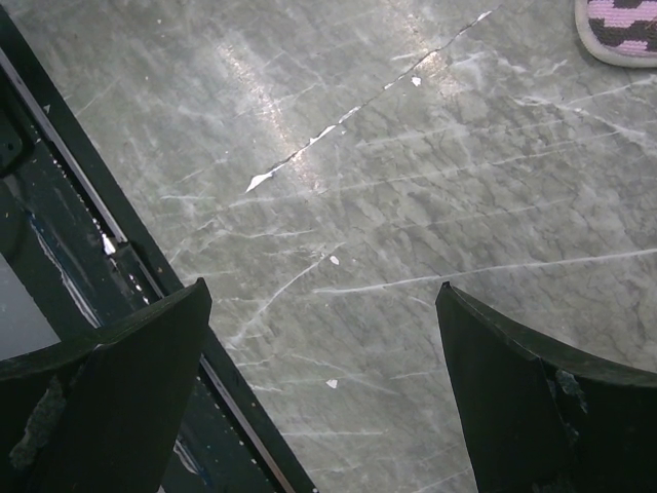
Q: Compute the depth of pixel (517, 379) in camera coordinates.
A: Depth: 84 mm.
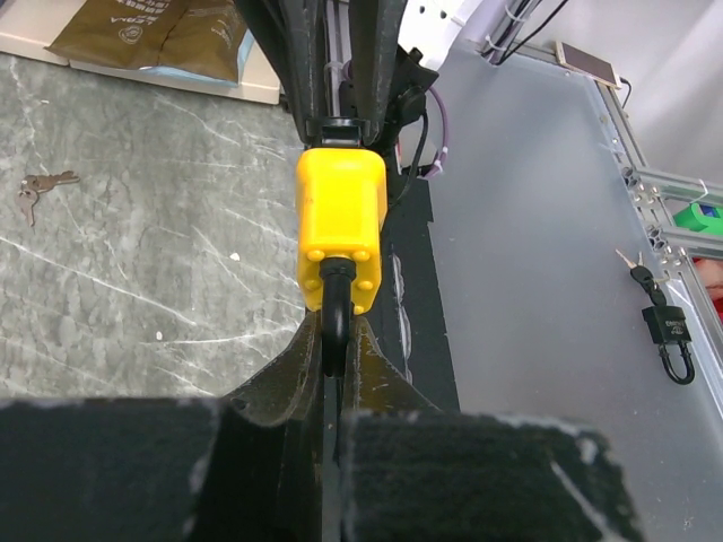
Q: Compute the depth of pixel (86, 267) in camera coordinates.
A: Depth: 401 mm.
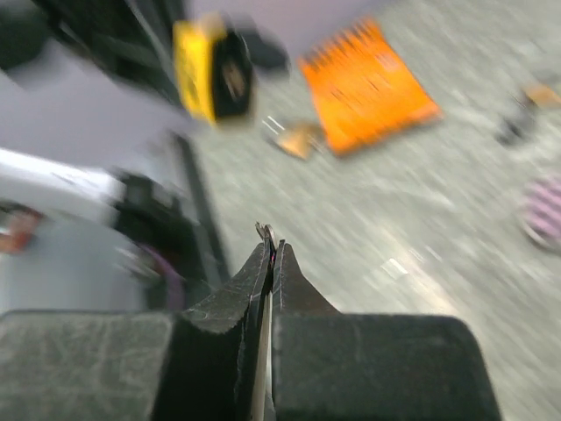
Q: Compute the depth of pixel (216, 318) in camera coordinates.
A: Depth: 71 mm.
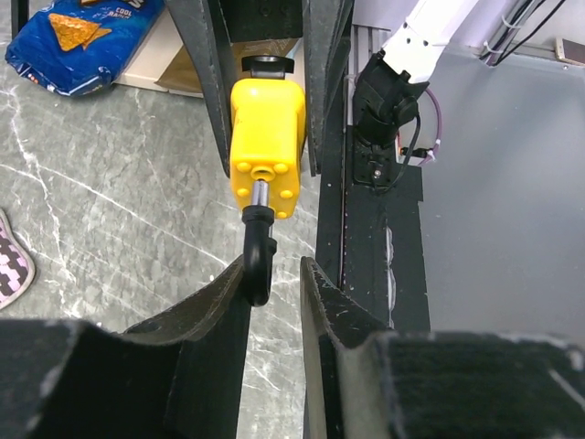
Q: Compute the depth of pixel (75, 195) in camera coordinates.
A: Depth: 497 mm.
